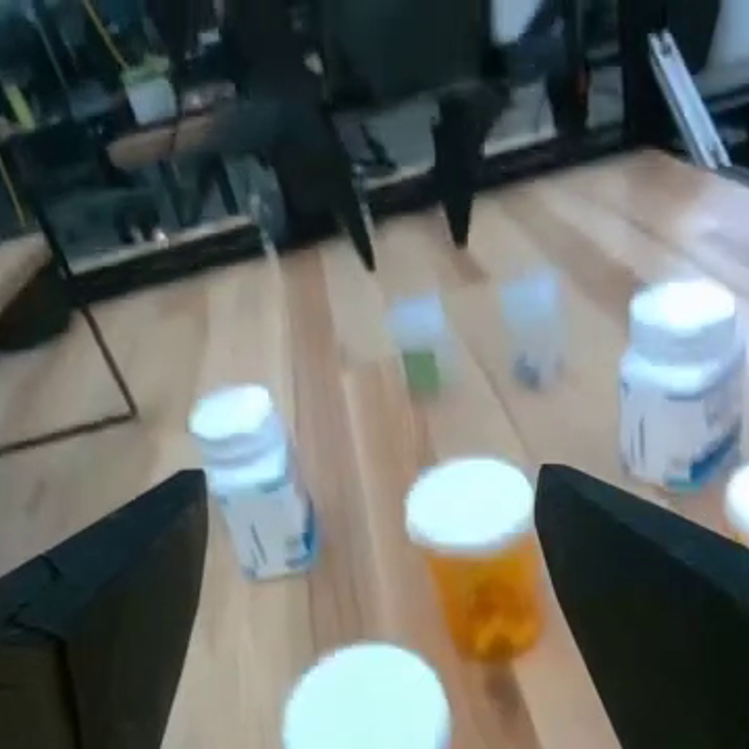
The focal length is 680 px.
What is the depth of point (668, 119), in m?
0.671
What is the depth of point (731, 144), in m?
0.686
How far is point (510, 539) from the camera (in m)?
0.220
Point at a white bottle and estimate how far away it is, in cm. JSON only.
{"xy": [683, 363], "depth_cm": 26.8}
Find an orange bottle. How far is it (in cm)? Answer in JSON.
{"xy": [471, 498], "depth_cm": 23.5}
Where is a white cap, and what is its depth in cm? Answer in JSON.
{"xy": [369, 704], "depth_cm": 17.9}
